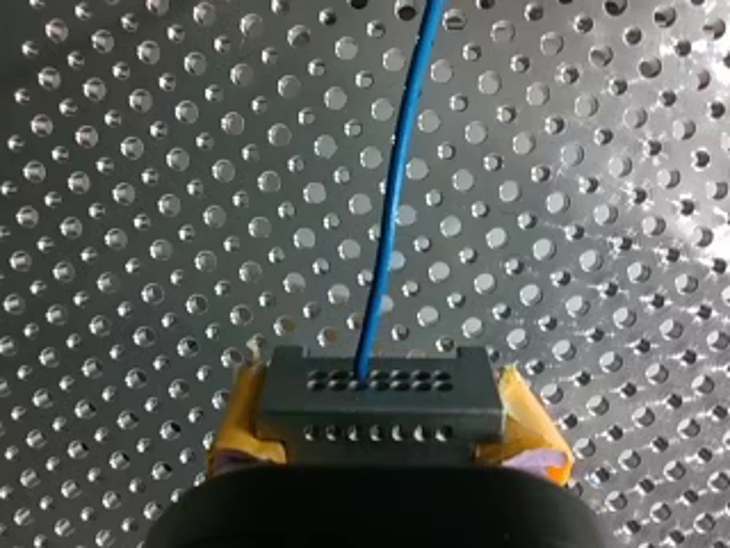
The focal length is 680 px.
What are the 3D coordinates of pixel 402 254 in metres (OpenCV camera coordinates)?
(0.016, -0.008, 0.294)

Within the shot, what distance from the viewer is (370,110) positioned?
28.7 cm

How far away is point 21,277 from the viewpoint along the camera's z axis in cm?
30.7

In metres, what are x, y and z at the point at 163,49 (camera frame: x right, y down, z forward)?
(-0.084, -0.093, 0.290)

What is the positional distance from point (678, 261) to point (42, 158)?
27.3 cm

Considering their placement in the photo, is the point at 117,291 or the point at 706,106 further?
the point at 117,291

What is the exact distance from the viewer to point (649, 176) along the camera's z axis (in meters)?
0.283

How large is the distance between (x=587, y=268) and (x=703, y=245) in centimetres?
4.8

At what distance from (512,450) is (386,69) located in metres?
0.205

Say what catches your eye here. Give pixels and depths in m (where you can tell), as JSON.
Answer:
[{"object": "shiny perforated metal table", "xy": [683, 172], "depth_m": 0.282}, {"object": "thin blue cable", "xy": [393, 181]}]

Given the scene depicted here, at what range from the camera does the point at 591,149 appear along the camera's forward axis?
0.929 ft

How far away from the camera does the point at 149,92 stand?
0.293 metres

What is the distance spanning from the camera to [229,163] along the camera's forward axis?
0.966 ft

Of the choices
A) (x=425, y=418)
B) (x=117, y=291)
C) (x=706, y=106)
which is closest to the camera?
(x=425, y=418)

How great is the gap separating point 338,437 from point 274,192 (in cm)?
19.1

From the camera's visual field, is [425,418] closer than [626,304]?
Yes

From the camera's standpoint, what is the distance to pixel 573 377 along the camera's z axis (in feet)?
0.975

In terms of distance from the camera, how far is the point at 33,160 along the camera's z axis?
0.300 metres
